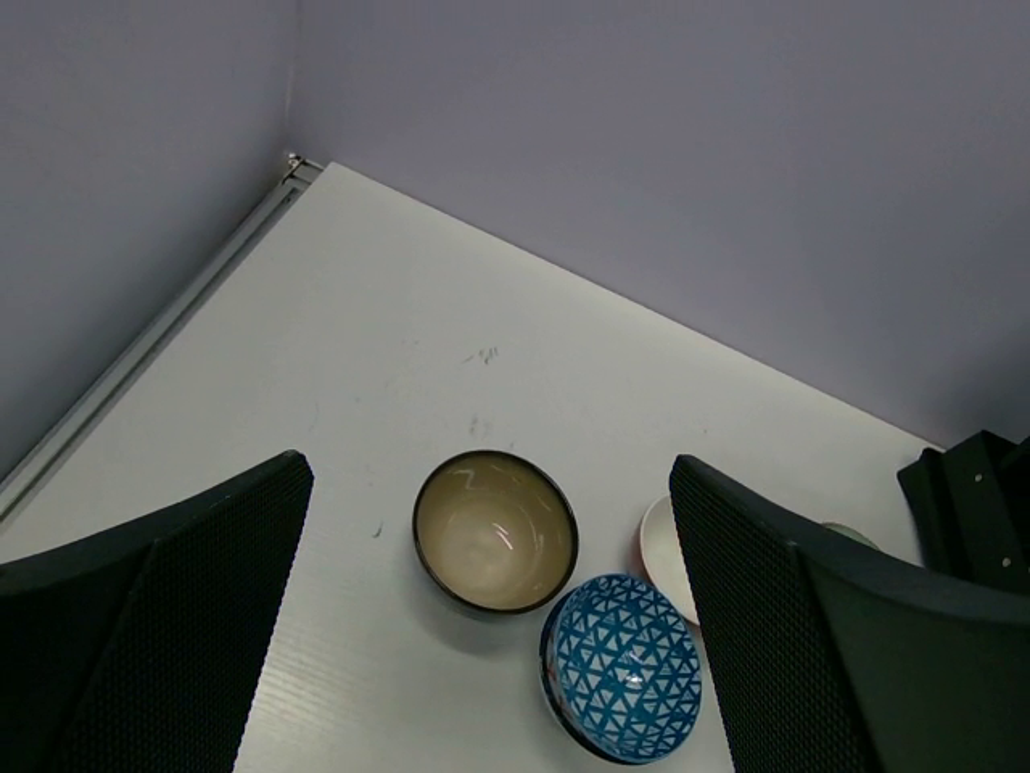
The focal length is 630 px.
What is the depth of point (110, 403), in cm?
48.9
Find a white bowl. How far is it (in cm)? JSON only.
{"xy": [660, 556], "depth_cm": 54.4}
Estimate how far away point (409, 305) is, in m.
0.626
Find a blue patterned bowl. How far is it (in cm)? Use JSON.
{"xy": [623, 667], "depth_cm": 46.4}
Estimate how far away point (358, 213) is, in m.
0.678
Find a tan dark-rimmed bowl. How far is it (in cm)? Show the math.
Position in the image: (494, 533)
Endpoints: (494, 451), (494, 611)
Size in the image = 611 − 451 = 160 px
True size ≈ 11.6 cm
Distance from the camera = focal length × true size / size in the image = 630 × 11.6 / 160 = 45.7 cm
